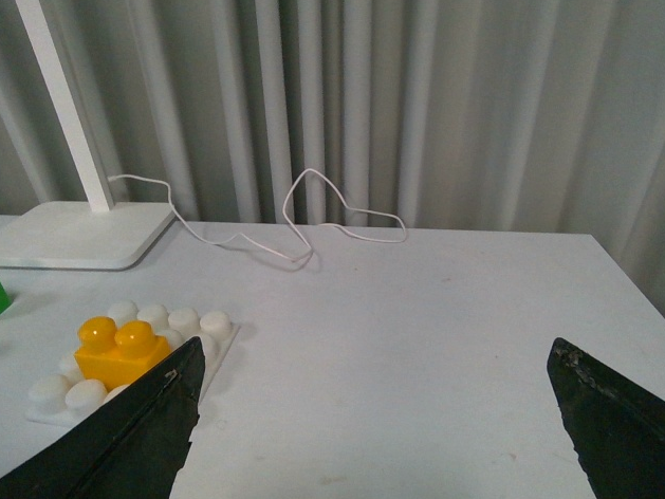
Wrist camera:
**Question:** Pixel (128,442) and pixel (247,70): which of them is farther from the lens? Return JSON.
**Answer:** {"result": "pixel (247,70)"}

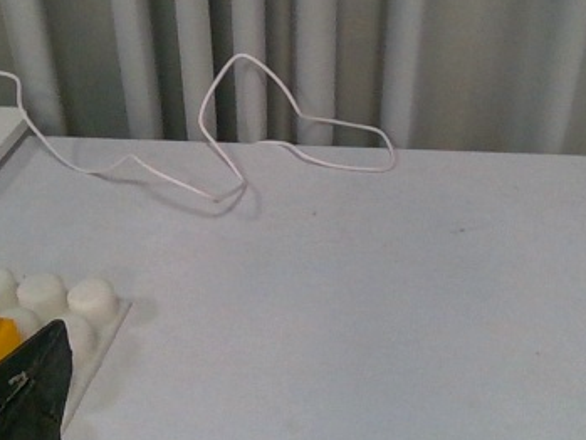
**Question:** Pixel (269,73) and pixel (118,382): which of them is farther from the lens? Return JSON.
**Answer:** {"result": "pixel (269,73)"}

